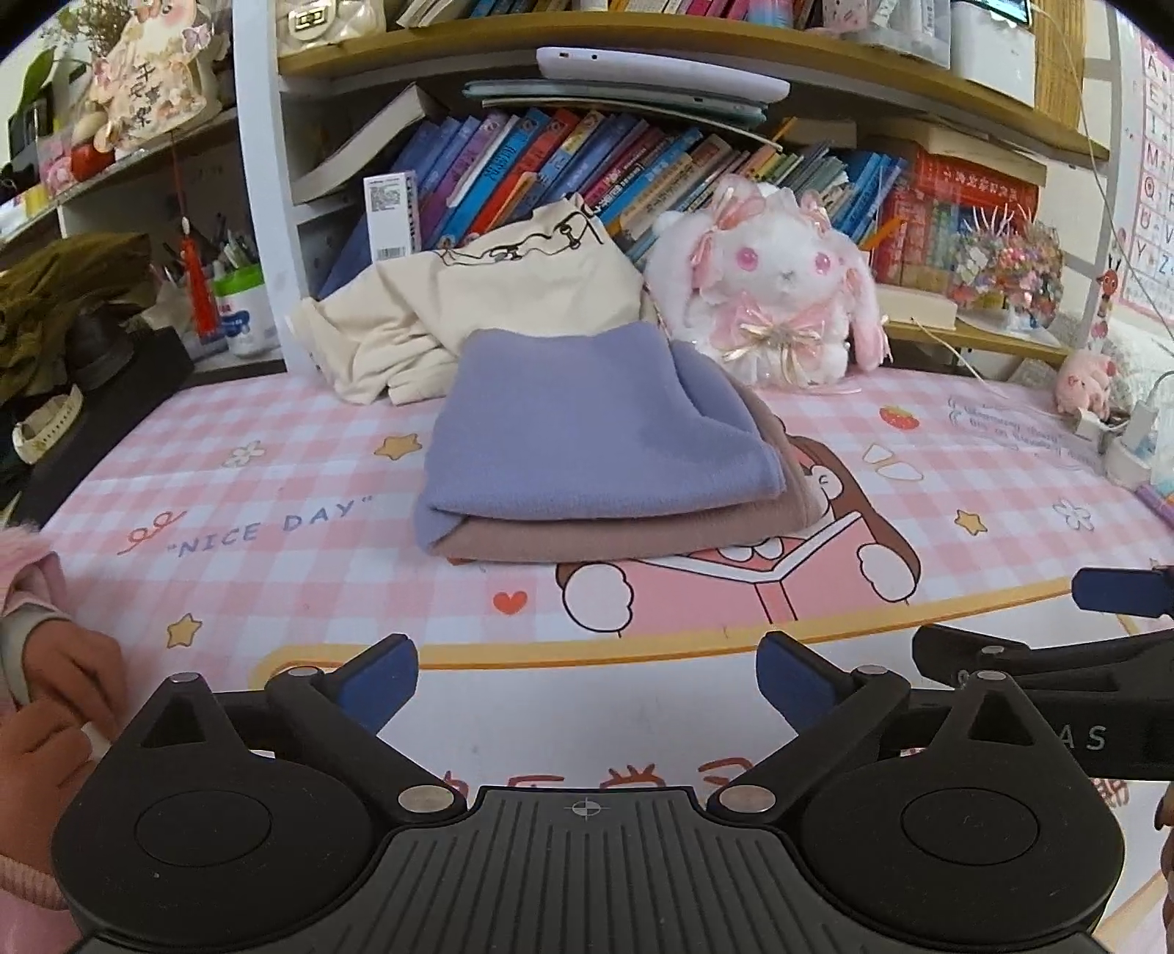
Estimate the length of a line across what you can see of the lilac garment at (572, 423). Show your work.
True size ≈ 17.6 cm
Endpoints: (430, 443), (740, 400)
Size in pixels = √((740 − 430)² + (443 − 400)²) = 313 px
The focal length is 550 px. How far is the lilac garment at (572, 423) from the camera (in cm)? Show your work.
Distance from the camera = focal length × true size ÷ size in pixels = 550 × 17.6 ÷ 313 = 30.9 cm
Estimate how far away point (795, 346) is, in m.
0.421
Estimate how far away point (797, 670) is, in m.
0.115
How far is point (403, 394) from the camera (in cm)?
42.8
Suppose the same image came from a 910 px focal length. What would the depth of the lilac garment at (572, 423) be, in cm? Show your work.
Distance from the camera = focal length × true size ÷ size in pixels = 910 × 17.6 ÷ 313 = 51.2 cm
